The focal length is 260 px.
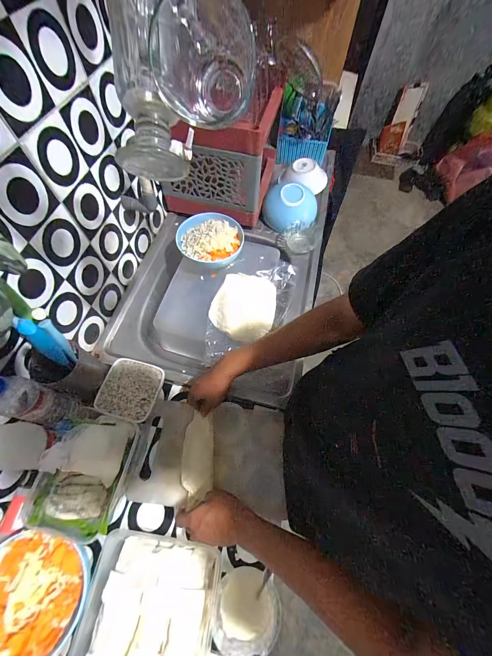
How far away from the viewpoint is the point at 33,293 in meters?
0.456

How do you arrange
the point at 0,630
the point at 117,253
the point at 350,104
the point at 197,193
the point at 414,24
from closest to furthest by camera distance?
the point at 0,630 → the point at 117,253 → the point at 197,193 → the point at 350,104 → the point at 414,24

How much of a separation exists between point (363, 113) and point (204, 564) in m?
1.638

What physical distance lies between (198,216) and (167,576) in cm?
77.3

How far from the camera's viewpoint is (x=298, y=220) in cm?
83.0

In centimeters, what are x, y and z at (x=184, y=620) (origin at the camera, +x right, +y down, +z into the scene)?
(-9.9, 47.0, 42.3)

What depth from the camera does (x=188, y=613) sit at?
42.7cm

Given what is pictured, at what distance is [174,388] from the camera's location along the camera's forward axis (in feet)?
2.037

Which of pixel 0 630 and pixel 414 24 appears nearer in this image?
pixel 0 630

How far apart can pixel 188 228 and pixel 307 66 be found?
596mm

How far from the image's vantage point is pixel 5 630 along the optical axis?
1.316 feet

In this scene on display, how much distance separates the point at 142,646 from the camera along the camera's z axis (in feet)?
1.331

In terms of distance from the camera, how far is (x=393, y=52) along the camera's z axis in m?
1.660

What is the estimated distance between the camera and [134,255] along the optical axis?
73.1 cm

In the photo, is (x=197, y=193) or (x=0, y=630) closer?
(x=0, y=630)

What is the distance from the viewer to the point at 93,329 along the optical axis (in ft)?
2.094

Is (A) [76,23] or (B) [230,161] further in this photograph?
(B) [230,161]

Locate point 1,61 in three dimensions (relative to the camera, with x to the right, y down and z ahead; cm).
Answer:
(-31.9, -34.7, 34.3)

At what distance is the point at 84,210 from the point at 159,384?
1.282ft

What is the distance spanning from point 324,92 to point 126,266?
856 mm

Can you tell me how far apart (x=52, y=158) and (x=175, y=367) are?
0.455 meters

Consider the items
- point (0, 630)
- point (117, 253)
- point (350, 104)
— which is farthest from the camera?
point (350, 104)

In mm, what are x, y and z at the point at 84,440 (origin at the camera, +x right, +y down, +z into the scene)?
(-259, 180, 422)
